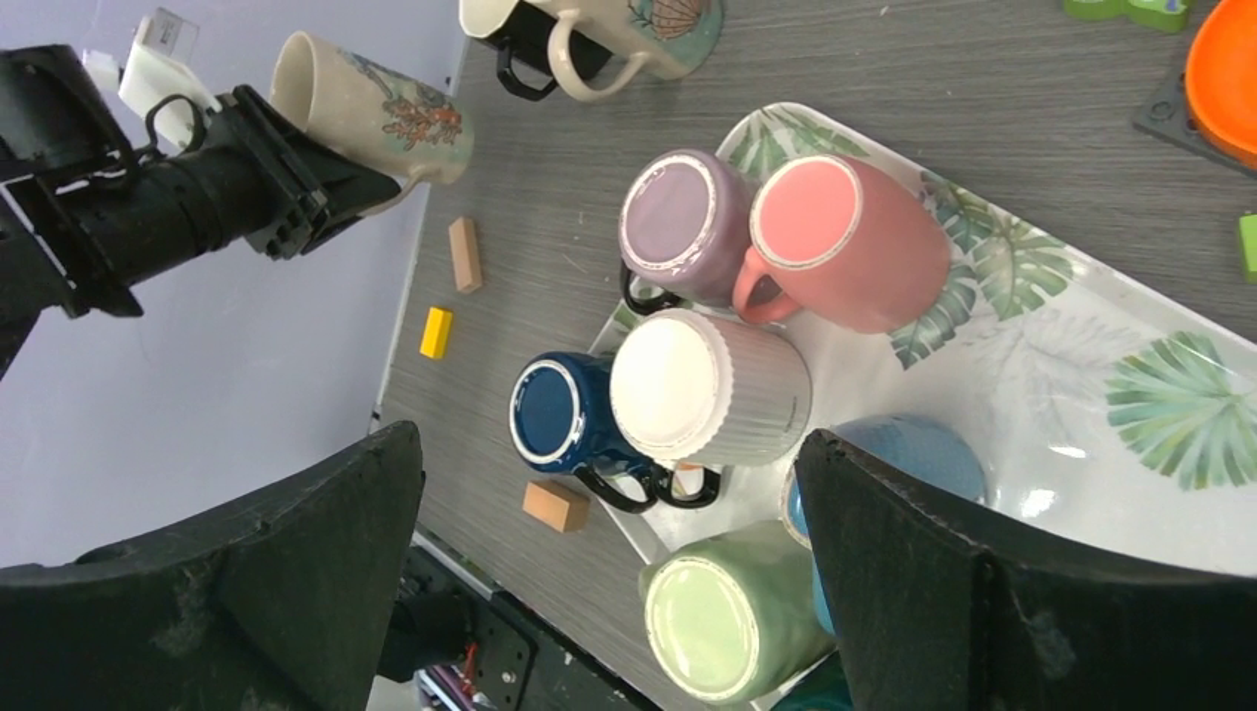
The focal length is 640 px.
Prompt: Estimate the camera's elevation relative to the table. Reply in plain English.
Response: The camera is at 15.2 inches.

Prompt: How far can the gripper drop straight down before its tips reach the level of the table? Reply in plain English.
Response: The tips are 10.8 inches up.

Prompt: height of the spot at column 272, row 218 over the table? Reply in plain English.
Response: It's 8.9 inches up.

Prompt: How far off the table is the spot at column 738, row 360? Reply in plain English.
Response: It's 3.5 inches up.

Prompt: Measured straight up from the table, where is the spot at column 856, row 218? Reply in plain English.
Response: Its height is 4.3 inches.

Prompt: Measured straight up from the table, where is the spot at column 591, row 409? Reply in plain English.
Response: Its height is 3.3 inches.

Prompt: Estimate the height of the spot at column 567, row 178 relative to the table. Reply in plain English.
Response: Its height is 0.0 inches.

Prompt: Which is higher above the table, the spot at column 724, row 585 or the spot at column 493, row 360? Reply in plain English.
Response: It's the spot at column 724, row 585.

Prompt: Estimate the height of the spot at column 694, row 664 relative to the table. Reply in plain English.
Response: Its height is 3.7 inches.

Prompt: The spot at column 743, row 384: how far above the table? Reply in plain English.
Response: Its height is 3.5 inches.

